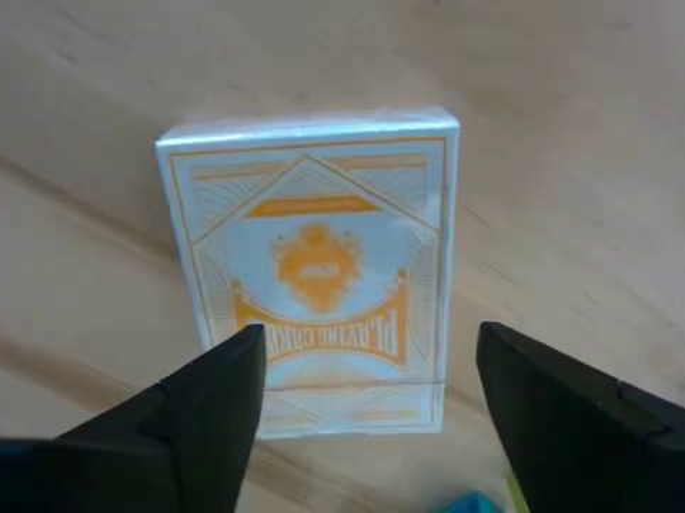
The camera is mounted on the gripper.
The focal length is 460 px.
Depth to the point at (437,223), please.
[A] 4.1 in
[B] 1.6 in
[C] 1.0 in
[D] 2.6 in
A
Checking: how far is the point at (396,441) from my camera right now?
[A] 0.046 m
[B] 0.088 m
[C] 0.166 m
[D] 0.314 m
C
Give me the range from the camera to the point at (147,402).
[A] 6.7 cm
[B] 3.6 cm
A
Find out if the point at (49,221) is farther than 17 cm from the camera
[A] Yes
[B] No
B
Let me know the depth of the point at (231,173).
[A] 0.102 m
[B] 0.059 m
A
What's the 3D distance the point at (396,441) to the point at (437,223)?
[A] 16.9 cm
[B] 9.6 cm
B
